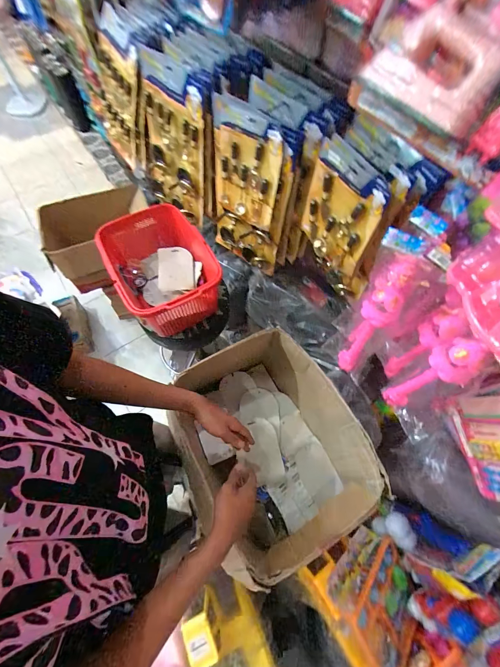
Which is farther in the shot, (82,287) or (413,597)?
(82,287)

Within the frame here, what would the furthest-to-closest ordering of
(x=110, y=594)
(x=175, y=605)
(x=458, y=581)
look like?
(x=458, y=581) → (x=175, y=605) → (x=110, y=594)

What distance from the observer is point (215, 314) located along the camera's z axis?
41.44 inches

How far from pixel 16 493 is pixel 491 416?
76.6cm

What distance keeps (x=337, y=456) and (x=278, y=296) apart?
651mm

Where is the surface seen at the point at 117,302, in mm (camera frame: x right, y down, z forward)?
(-729, -173, 1589)

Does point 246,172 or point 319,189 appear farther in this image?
point 246,172

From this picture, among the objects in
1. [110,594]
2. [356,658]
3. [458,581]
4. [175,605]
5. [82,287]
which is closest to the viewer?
[110,594]

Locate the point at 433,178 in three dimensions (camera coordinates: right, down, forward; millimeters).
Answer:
(374, -316, 587)

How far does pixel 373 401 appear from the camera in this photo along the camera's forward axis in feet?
3.055

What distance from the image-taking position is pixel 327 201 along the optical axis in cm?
70.5

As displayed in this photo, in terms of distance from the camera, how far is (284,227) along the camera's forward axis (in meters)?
1.006

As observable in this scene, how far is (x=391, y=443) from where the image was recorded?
3.131 ft

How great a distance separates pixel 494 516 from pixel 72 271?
172.8 cm

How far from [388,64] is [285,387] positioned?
0.790 metres

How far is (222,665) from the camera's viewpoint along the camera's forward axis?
33.85 inches

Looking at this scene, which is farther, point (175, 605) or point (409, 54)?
point (175, 605)

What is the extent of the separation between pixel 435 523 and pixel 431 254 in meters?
0.862

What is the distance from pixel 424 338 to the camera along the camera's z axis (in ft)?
2.062

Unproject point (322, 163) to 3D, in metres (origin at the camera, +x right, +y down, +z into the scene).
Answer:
(0.168, -0.392, 0.665)

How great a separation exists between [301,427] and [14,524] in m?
0.747

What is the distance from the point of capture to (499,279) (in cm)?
31.7

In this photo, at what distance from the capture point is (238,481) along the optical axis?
54.3cm
